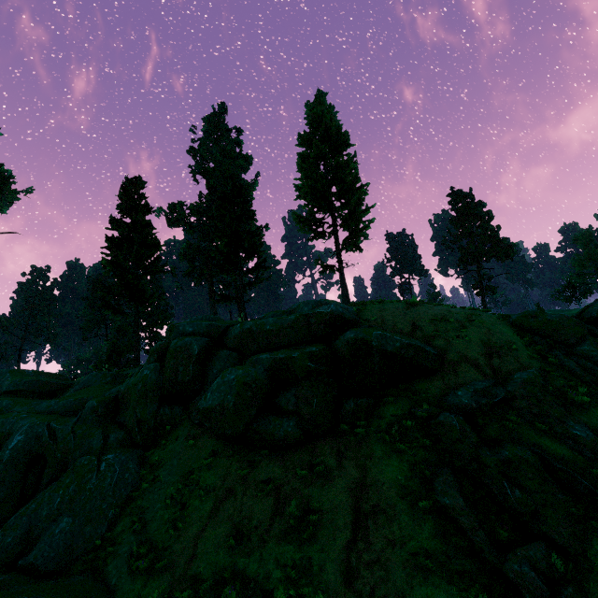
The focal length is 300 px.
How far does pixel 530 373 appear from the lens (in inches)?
348

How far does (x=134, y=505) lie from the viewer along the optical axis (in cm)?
1011

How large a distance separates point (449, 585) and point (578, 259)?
6269cm

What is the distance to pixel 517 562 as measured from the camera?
542 centimetres

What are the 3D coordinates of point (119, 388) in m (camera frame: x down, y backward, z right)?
(4.62, -15.47, -9.31)

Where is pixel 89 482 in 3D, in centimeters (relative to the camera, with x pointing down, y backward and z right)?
(665, -1084, -760)

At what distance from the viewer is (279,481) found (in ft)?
27.0

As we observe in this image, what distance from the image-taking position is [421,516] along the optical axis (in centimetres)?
668

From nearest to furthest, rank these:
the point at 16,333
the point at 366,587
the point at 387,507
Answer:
the point at 366,587 → the point at 387,507 → the point at 16,333

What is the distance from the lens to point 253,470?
8766 mm

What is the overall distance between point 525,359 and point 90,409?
17.7 metres

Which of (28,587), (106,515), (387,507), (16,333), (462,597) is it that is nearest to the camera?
(462,597)

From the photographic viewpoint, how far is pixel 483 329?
1140cm

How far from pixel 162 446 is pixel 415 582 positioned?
363 inches

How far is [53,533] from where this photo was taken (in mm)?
9883

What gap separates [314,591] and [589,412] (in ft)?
28.2

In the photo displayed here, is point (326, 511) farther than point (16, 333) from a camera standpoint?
No

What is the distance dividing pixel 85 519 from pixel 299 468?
7.92 metres

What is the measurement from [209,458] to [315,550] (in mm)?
4632

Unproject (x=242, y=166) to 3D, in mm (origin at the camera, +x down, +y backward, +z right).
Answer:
(-19221, -43469, -8218)

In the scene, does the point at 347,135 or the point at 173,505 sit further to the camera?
the point at 347,135

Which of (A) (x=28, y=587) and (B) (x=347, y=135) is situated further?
(B) (x=347, y=135)

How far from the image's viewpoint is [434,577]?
582cm
